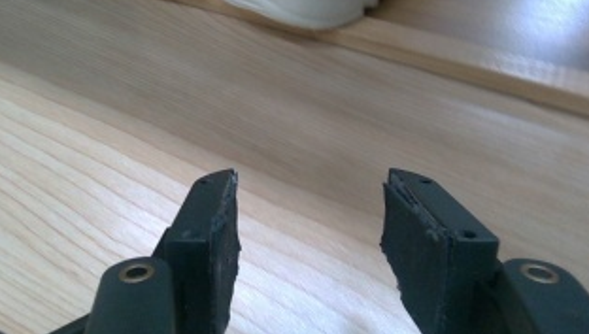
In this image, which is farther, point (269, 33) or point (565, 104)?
point (269, 33)

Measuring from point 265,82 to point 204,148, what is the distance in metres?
0.053

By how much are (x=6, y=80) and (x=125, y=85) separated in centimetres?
7.3

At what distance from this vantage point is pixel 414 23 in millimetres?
240

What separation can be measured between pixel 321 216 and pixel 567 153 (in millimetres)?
110

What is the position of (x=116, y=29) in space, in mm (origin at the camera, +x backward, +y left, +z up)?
(-255, 112, 87)

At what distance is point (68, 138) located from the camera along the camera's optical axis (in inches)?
7.69

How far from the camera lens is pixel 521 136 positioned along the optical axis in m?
0.187

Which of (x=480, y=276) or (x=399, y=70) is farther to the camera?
(x=399, y=70)

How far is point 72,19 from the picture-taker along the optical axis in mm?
265

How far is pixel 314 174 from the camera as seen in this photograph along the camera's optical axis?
0.176m

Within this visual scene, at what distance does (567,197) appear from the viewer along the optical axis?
16.6cm

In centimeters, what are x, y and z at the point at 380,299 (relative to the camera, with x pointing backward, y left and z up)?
(-14.1, -2.9, -4.6)

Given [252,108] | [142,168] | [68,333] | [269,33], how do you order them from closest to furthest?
[68,333] < [142,168] < [252,108] < [269,33]

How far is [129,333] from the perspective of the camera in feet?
0.179

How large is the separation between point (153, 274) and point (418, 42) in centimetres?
19.6

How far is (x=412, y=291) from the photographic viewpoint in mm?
86

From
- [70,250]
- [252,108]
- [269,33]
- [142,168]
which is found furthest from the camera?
[269,33]

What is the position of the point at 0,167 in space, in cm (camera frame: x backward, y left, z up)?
(-18.5, 13.7, 0.0)

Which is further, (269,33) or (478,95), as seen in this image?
(269,33)

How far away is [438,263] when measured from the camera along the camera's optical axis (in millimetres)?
74

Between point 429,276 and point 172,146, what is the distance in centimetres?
14.2

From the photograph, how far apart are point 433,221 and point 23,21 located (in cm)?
29.9
